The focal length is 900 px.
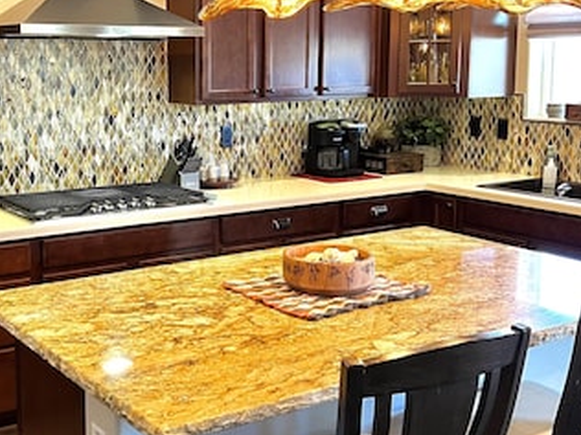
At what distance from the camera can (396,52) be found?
17.3 ft

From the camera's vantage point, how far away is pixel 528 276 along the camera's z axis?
291 centimetres

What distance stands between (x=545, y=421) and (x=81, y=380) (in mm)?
1268

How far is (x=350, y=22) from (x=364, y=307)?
2893 mm

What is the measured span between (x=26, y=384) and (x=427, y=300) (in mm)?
1176

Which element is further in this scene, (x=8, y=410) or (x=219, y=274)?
(x=8, y=410)

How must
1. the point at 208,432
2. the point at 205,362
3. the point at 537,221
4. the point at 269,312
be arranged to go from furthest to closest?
the point at 537,221 → the point at 269,312 → the point at 205,362 → the point at 208,432

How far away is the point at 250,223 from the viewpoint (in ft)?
14.6

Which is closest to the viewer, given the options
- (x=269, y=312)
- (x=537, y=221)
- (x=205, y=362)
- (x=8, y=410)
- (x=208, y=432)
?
(x=208, y=432)

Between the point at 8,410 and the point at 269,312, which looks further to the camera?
the point at 8,410

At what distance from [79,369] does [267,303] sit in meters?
0.70

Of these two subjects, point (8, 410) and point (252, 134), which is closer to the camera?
point (8, 410)

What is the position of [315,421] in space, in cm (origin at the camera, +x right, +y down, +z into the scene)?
(6, 55, 245)

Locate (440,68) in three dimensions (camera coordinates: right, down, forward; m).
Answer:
(0.85, -0.86, 5.25)

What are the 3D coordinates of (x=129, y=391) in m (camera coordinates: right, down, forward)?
(-0.34, 0.37, 1.87)

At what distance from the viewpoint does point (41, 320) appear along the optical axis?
7.70 feet

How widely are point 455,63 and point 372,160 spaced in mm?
743

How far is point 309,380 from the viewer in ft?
6.47

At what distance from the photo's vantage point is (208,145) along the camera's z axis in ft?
16.4

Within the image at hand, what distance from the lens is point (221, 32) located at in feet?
15.0

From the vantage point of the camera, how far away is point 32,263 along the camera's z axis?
3.75 m

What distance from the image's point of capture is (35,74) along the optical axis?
14.0 ft

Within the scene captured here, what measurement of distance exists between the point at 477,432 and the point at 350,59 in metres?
3.48
